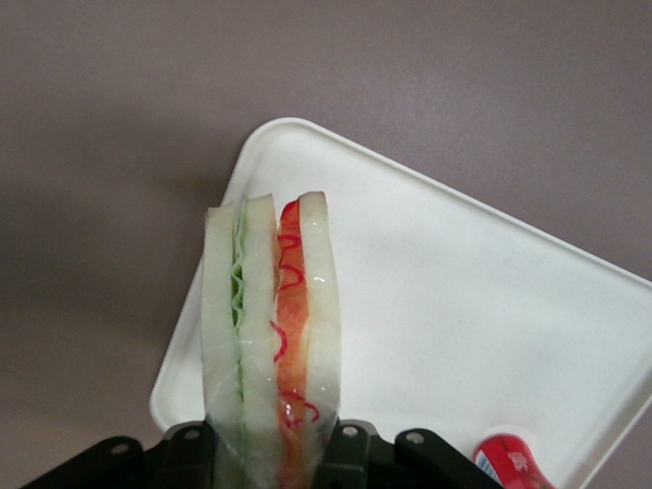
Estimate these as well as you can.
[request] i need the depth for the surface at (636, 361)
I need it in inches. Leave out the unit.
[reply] 12.3
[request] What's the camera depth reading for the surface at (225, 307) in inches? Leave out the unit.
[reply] 5.3
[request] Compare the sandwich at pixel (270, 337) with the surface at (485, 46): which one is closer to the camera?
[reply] sandwich at pixel (270, 337)
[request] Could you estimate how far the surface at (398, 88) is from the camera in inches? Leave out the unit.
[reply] 10.1
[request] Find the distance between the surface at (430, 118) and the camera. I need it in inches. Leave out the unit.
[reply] 10.3
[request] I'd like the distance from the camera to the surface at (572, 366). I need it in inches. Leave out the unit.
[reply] 12.3
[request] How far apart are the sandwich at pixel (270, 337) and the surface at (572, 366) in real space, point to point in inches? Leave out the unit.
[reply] 11.4
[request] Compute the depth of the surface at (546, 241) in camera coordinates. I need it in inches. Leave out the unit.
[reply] 11.2
